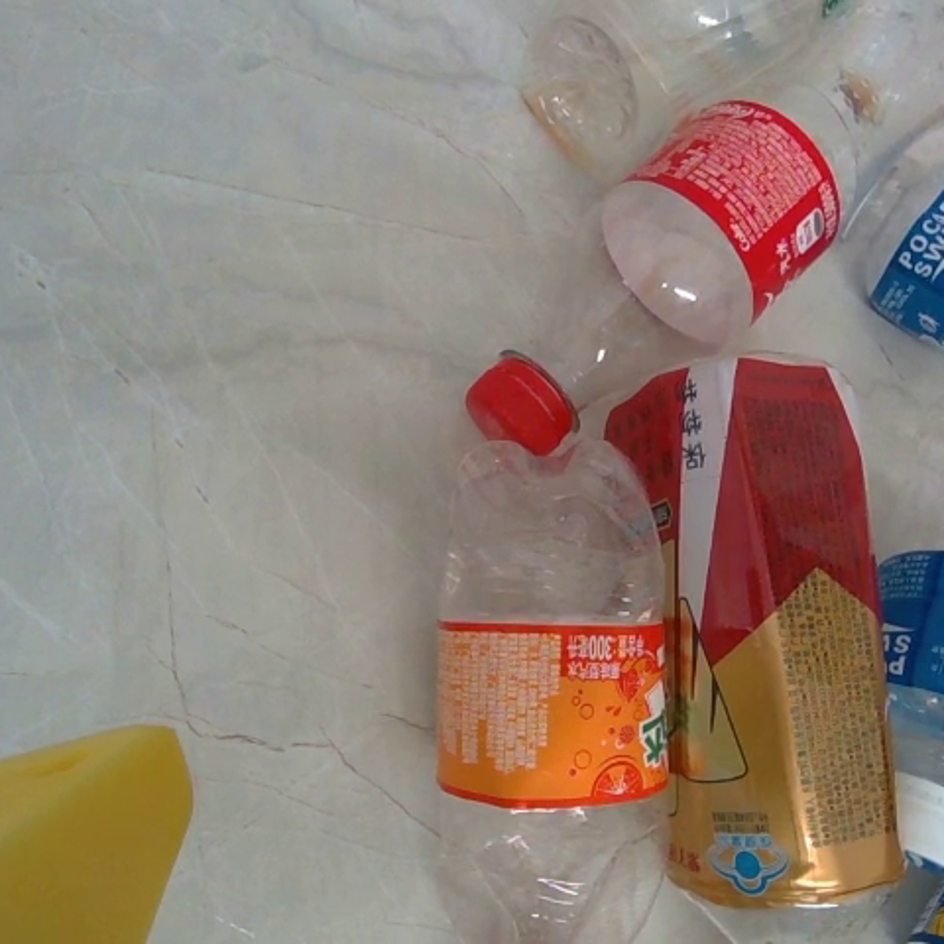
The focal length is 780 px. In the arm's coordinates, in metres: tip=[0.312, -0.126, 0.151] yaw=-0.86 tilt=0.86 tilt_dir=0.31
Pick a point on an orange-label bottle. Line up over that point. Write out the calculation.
Orange-label bottle: pixel (539, 728)
Spot straight below the gripper: (369, 745)
Offset right in the image ≈ 0.029 m
Offset up in the image ≈ 0.004 m
Image right, in the arm's axes = (cos(yaw), sin(yaw)) = (cos(-0.86), sin(-0.86)) = (0.652, -0.758)
Image up, in the arm's axes = (-sin(yaw), cos(yaw)) = (0.758, 0.652)
Move = offset right × image right + offset up × image up = 0.029 × (0.652, -0.758) + 0.004 × (0.758, 0.652) = (0.022, -0.019) m
Target = tip + move = (0.312, -0.126) + (0.022, -0.019) = (0.334, -0.145) m
Distance to move = √(0.022² + (-0.019)²) = 0.029 m
Lined up before moving (within 0.02 m)? 0.029 ≥ 0.02, so no
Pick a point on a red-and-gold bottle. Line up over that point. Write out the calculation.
Red-and-gold bottle: pixel (775, 649)
Spot straight below the gripper: (369, 745)
Offset right in the image ≈ 0.085 m
Offset up in the image ≈ 0.022 m
Image right, in the arm's axes = (cos(yaw), sin(yaw)) = (cos(-0.86), sin(-0.86)) = (0.652, -0.758)
Image up, in the arm's axes = (-sin(yaw), cos(yaw)) = (0.758, 0.652)
Move = offset right × image right + offset up × image up = 0.085 × (0.652, -0.758) + 0.022 × (0.758, 0.652) = (0.072, -0.050) m
Target = tip + move = (0.312, -0.126) + (0.072, -0.050) = (0.384, -0.176) m
Distance to move = √(0.072² + (-0.050)²) = 0.088 m
Lined up before moving (within 0.02 m)? 0.088 ≥ 0.02, so no
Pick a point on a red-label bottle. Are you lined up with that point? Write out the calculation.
Red-label bottle: pixel (716, 197)
Spot straight below the gripper: (369, 745)
Offset right in the image ≈ 0.075 m
Offset up in the image ≈ 0.148 m
Image right, in the arm's axes = (cos(yaw), sin(yaw)) = (cos(-0.86), sin(-0.86)) = (0.652, -0.758)
Image up, in the arm's axes = (-sin(yaw), cos(yaw)) = (0.758, 0.652)
Move = offset right × image right + offset up × image up = 0.075 × (0.652, -0.758) + 0.148 × (0.758, 0.652) = (0.161, 0.040) m
Target = tip + move = (0.312, -0.126) + (0.161, 0.040) = (0.473, -0.086) m
Distance to move = √(0.161² + 0.040²) = 0.166 m
Lined up (within 0.02 m)? 0.166 ≥ 0.02, so no
